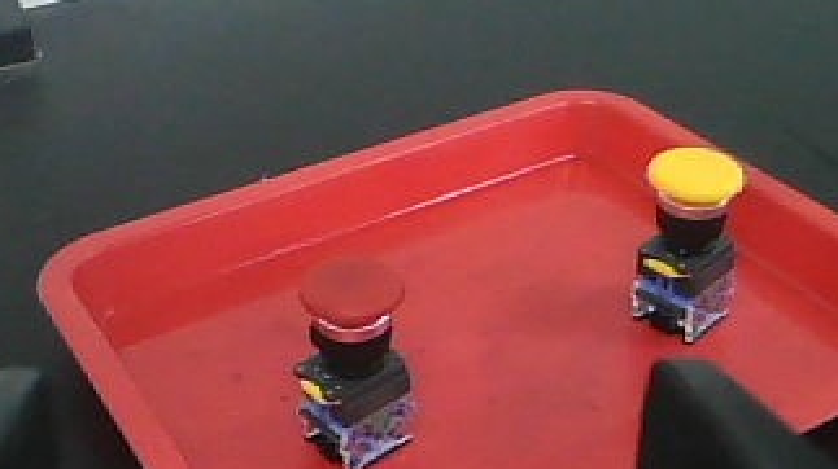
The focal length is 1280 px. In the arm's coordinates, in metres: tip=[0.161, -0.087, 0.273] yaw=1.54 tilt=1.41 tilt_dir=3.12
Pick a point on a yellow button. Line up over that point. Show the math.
Yellow button: pixel (691, 174)
Spot straight below the gripper: below the picture
Error right in the picture ~ 0.137 m
Error up in the picture ~ 0.351 m
Picture right, in the arm's axes = (cos(yaw), sin(yaw)) = (cos(1.54), sin(1.54)) = (0.031, 1.000)
Picture up, in the arm's axes = (-sin(yaw), cos(yaw)) = (-1.000, 0.031)
Move = error right * picture right + error up * picture up = 0.137 * (0.031, 1.000) + 0.351 * (-1.000, 0.031) = (-0.347, 0.148) m
Target = tip + move = (0.161, -0.087) + (-0.347, 0.148) = (-0.186, 0.061) m
Length of the move = sqrt((-0.347)**2 + 0.148**2) = 0.377 m
Lined up already (within 0.02 m)? 0.377 >= 0.02, so no
